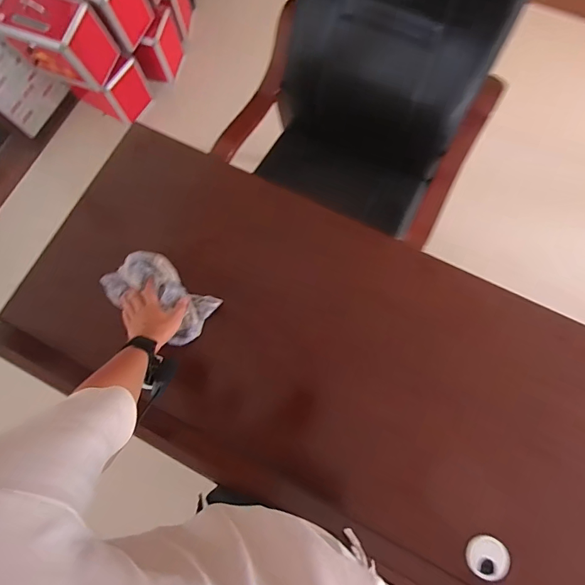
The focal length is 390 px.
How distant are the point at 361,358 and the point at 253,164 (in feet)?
2.014

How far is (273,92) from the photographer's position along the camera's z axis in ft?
3.469

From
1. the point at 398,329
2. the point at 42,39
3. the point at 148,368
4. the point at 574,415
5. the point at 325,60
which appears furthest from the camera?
the point at 42,39

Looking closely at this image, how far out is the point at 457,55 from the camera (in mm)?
851

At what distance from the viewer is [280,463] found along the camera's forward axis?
1017 millimetres

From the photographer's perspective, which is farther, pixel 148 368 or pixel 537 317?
pixel 537 317

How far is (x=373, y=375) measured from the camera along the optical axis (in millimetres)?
1051

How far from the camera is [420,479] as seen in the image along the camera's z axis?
3.176 ft

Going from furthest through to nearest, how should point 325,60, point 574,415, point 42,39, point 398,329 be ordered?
point 42,39
point 398,329
point 325,60
point 574,415

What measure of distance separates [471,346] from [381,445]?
340 mm

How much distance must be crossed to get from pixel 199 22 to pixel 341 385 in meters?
1.527

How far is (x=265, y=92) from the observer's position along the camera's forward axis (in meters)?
1.046

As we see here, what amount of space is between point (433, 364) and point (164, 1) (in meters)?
1.541

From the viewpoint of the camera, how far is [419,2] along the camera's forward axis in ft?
2.719

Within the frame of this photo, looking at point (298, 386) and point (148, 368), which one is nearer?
point (148, 368)

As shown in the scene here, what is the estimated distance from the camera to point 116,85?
4.409ft

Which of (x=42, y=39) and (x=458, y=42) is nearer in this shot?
(x=458, y=42)

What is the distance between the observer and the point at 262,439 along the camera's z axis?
3.311 ft

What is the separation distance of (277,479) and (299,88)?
3.222 ft

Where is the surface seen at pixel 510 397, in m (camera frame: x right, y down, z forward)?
(0.499, 0.240, 0.900)

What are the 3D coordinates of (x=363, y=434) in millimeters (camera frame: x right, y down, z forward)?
(187, 372, 1034)

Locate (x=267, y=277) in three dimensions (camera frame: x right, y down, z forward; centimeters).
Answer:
(-6.2, -3.8, 98.4)

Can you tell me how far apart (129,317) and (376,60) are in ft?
2.575
